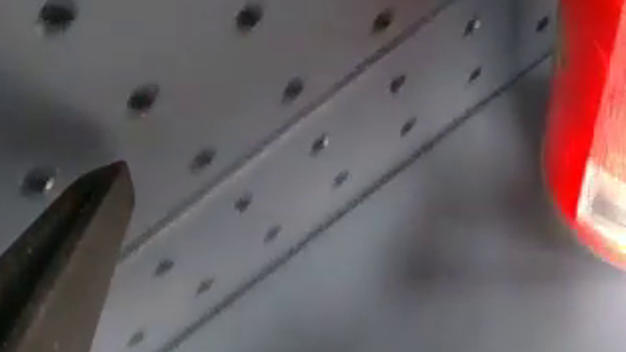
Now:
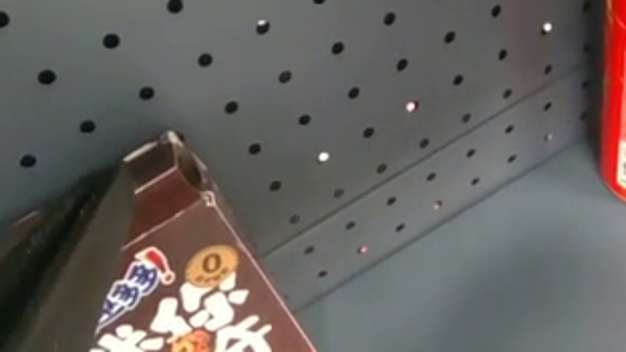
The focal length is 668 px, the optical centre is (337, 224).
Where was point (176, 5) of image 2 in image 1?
out of view
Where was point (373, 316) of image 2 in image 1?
out of view
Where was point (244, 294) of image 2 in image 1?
out of view
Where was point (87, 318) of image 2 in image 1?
on the gripper
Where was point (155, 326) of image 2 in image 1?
out of view
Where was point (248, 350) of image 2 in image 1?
out of view
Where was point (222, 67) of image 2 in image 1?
out of view
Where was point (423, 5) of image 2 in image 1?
out of view
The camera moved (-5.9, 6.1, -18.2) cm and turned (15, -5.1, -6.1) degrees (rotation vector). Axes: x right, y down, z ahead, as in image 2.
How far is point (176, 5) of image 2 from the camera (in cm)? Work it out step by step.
Same point in image 1: out of view, so can't triangulate
Depth ~ 23.8 cm
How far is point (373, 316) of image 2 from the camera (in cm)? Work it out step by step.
Same point in image 1: out of view, so can't triangulate
Depth ~ 36.8 cm
